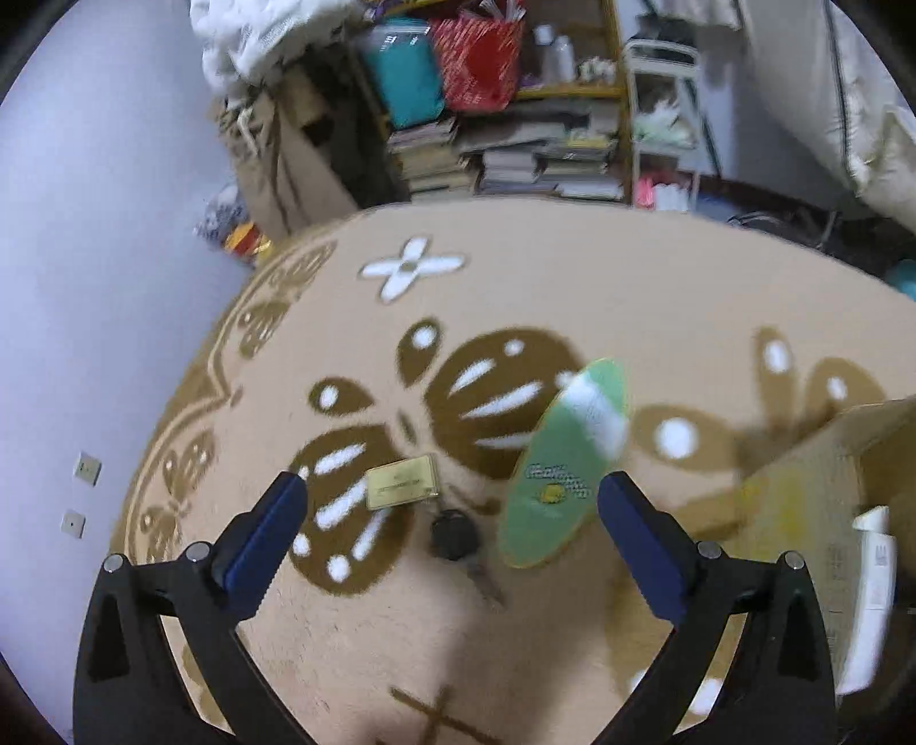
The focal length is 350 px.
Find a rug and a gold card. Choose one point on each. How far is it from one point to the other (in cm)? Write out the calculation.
Rug: pixel (573, 286), depth ≈ 28.1 cm
Gold card: pixel (403, 481), depth ≈ 22.8 cm
Difference in the image plane ≈ 19.9 cm
Depth difference = 28.1 − 22.8 = 5.3 cm
Total distance = √(difference in the image plane² + depth difference²) = √(19.9² + 5.3²) = 20.6 cm
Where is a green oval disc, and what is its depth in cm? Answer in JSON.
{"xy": [564, 463], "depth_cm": 20.2}
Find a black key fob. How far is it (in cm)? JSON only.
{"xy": [453, 536], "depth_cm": 20.0}
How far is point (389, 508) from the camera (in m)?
0.221
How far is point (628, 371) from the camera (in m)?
0.229
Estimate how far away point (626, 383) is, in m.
0.225
